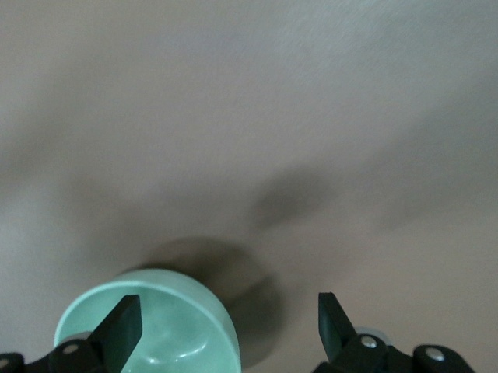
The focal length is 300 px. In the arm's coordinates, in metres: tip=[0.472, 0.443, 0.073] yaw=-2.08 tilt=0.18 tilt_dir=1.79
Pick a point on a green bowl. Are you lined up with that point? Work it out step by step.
Green bowl: at (189, 336)
Spot straight below the gripper: (248, 242)
Offset right in the picture ≈ -0.048 m
Offset up in the picture ≈ -0.082 m
Picture right, in the arm's axes = (cos(yaw), sin(yaw)) = (cos(-2.08), sin(-2.08)) = (-0.487, -0.873)
Picture up, in the arm's axes = (-sin(yaw), cos(yaw)) = (0.873, -0.487)
Move = offset right × picture right + offset up × picture up = -0.048 × (-0.487, -0.873) + (-0.082) × (0.873, -0.487) = (-0.048, 0.082) m
New position = tip + move = (0.472, 0.443) + (-0.048, 0.082) = (0.424, 0.525) m
Distance to move = √((-0.048)² + 0.082²) = 0.095 m
Lined up (within 0.02 m)? 0.095 ≥ 0.02, so no
